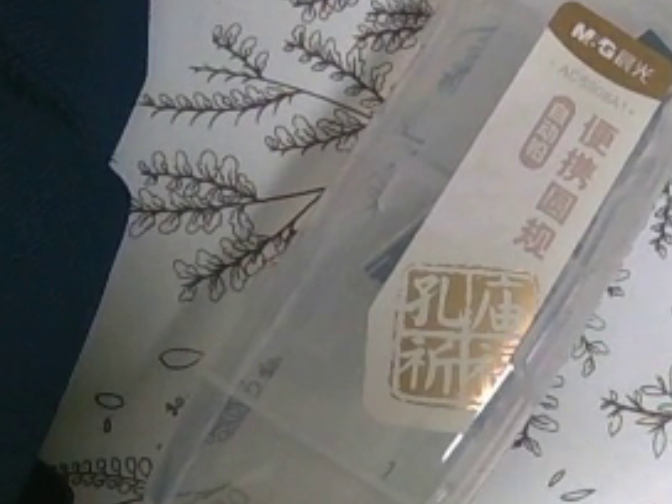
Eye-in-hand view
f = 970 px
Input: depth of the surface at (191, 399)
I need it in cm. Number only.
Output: 15.9
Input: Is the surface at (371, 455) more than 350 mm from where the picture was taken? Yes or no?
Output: no
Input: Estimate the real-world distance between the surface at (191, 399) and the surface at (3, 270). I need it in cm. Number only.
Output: 4.4
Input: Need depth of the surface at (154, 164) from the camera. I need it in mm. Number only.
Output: 166
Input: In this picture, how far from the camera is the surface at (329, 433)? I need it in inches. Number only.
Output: 6.3
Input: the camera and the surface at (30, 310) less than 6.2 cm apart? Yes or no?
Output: no
